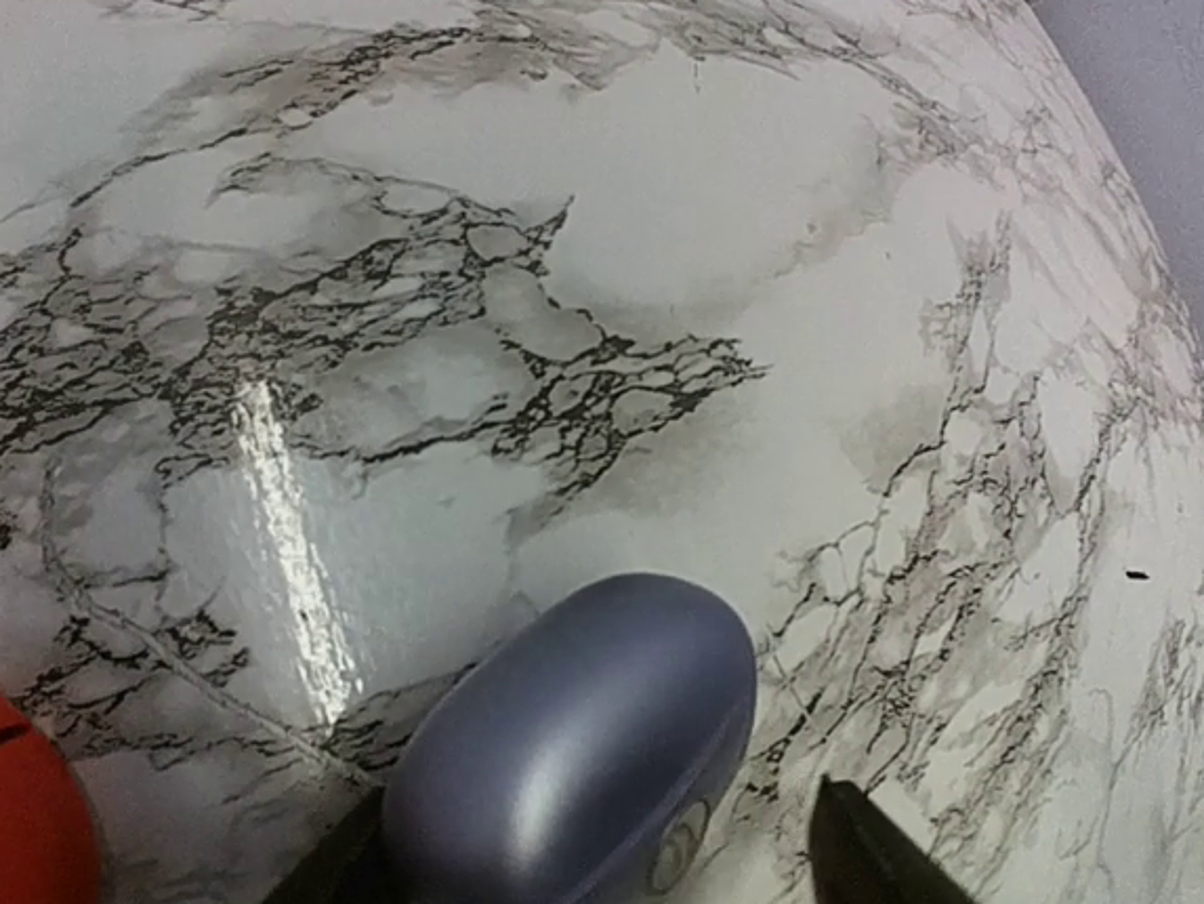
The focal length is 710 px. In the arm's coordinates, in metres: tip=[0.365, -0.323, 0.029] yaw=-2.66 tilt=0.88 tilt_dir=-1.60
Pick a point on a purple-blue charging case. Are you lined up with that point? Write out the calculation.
Purple-blue charging case: pixel (555, 793)
Going straight down, the gripper lands at: (614, 824)
Offset right in the picture ≈ -0.016 m
Offset up in the picture ≈ 0.008 m
Picture right, in the arm's axes = (cos(yaw), sin(yaw)) = (cos(-2.66), sin(-2.66)) = (-0.886, -0.463)
Picture up, in the arm's axes = (-sin(yaw), cos(yaw)) = (0.463, -0.886)
Move = offset right × picture right + offset up × picture up = -0.016 × (-0.886, -0.463) + 0.008 × (0.463, -0.886) = (0.018, 0.000) m
Target = tip + move = (0.365, -0.323) + (0.018, 0.000) = (0.383, -0.323) m
Distance to move = √(0.018² + 0.000²) = 0.018 m
Lined up (within 0.02 m)? 0.018 < 0.02, so yes
